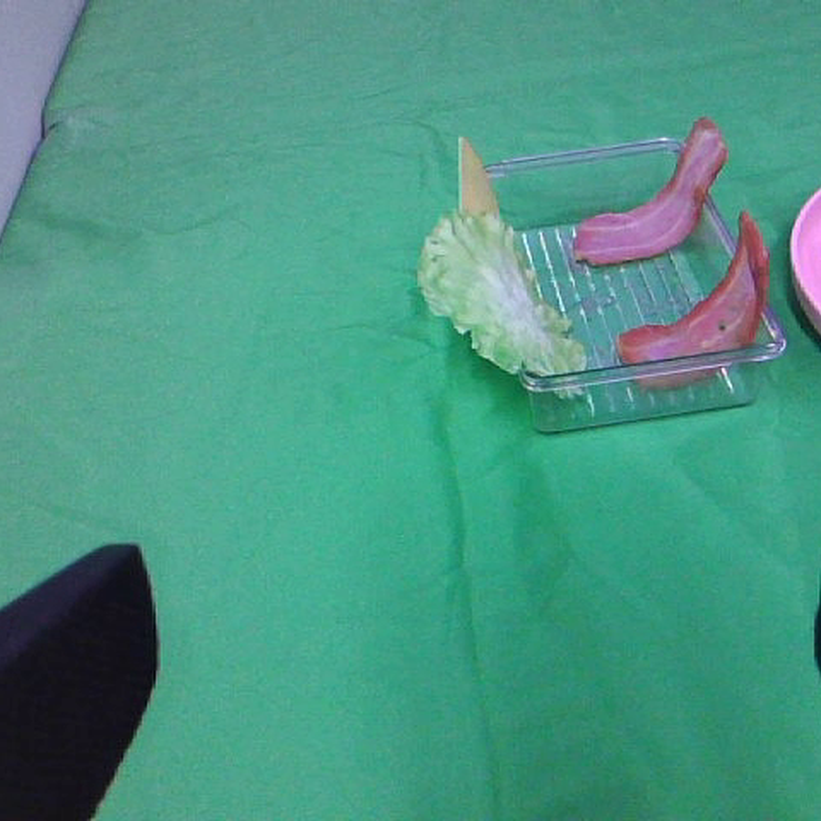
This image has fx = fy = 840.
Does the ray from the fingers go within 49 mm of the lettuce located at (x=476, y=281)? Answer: Yes
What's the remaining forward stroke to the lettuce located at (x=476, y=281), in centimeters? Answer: Approx. 32.5 cm
